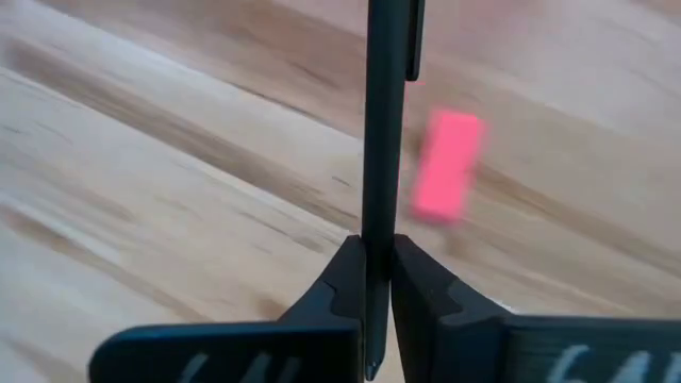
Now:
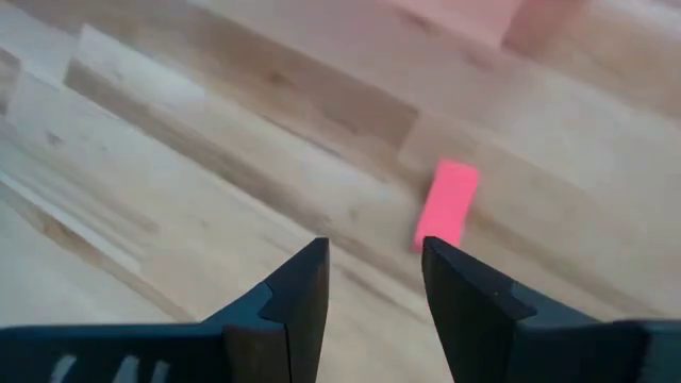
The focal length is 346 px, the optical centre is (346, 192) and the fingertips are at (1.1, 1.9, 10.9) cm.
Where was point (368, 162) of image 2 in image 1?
[354, 121]
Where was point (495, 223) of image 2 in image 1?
[501, 177]
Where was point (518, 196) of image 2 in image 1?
[529, 145]
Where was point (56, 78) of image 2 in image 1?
[0, 63]
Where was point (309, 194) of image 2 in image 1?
[292, 165]
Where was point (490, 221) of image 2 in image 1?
[496, 175]
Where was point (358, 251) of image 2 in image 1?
[354, 225]
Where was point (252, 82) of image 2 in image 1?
[222, 45]
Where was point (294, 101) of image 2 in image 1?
[266, 61]
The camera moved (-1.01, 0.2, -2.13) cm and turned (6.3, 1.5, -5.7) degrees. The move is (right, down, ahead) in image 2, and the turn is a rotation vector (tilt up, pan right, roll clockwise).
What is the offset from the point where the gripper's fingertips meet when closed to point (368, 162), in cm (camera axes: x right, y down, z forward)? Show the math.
In image 1: (354, 121)
Lens distortion: small
Without the rotation = (354, 121) rotated by (-6.3, -1.5, 5.7) degrees = (350, 161)
Shift in x = 350 − 368 = -18 px
Pixels from centre = 350 − 346 = 4 px
Depth = (focal length × move right − pixels from centre × move ahead) ÷ shift = (346 × (-1.01) − 4 × (-2.13)) ÷ (-18) = (-349.46 − (-8.52)) ÷ (-18) = -340.94 ÷ (-18) = 18.9 cm
Right of the camera = (x − centre x) × depth ÷ focal length = (368 − 346) × 18.9 ÷ 346 = 1.2 cm
Down from the camera = (y − centre y) × depth ÷ focal length = (162 − 192) × 18.9 ÷ 346 = -1.6 cm
From the fingertips = (right, down, depth) − fingertips = (1.2, -1.6, 18.9) − (1.1, 1.9, 10.9) = (0.1, -3.5, 8.0) cm
Would the fingertips close on that exact spot? no
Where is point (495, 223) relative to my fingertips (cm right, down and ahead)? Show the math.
In image 1: (501, 177)
Lens distortion: small
Without the rotation = (501, 177) rotated by (-6.3, -1.5, 5.7) degrees = (490, 230)
Shift in y = 230 − 223 = 7 px, too small to triangulate
Depth by eye ≈ 17.4 cm
Right of the camera = (x − centre x) × depth ÷ focal length = (495 − 346) × 17.4 ÷ 346 = 7.5 cm
Down from the camera = (y − centre y) × depth ÷ focal length = (223 − 192) × 17.4 ÷ 346 = 1.6 cm
From the fingertips = (right, down, depth) − fingertips = (7.5, 1.6, 17.4) − (1.1, 1.9, 10.9) = (6.4, -0.3, 6.5) cm
Would the fingertips close on that exact spot? no
